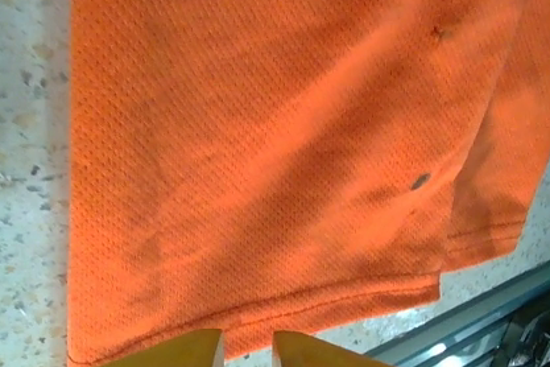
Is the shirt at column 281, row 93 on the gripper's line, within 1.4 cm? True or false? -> false
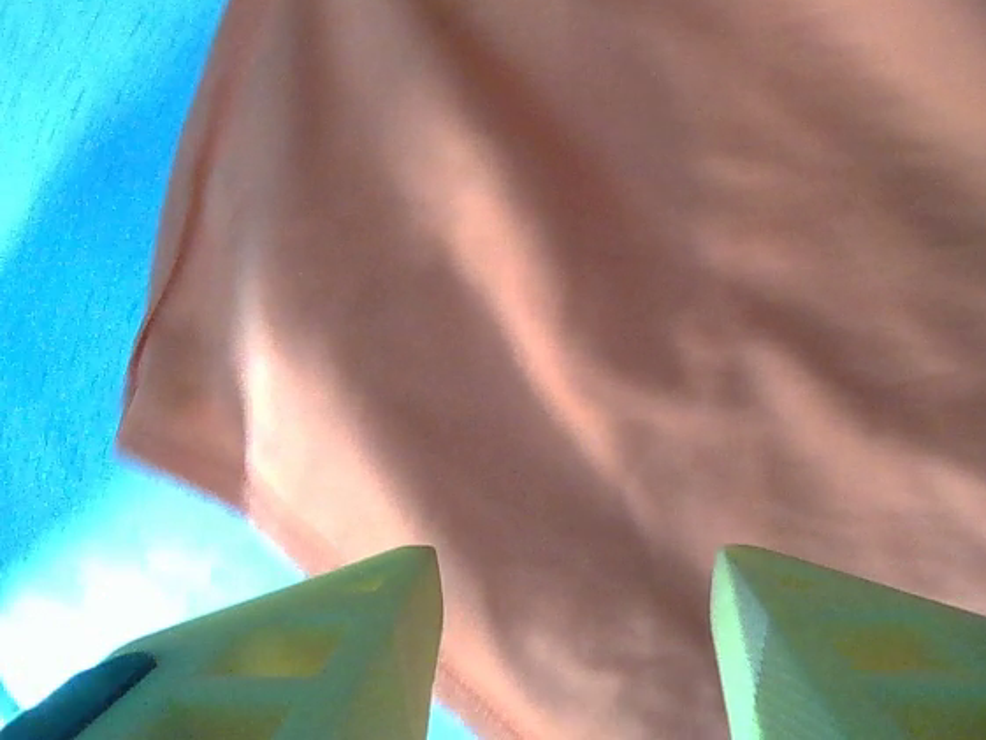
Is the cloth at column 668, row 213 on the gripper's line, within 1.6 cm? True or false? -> false
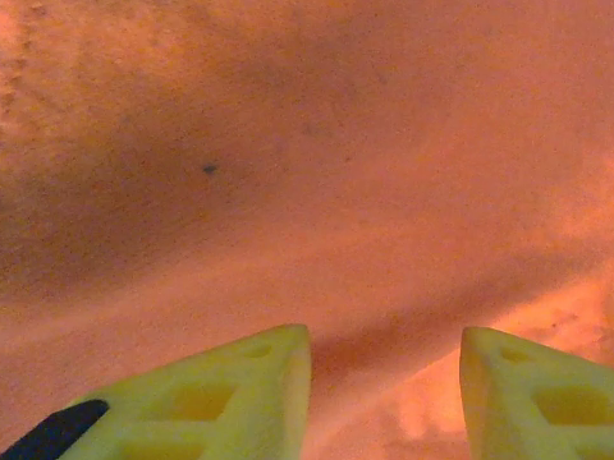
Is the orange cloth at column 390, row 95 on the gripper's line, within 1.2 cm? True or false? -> false
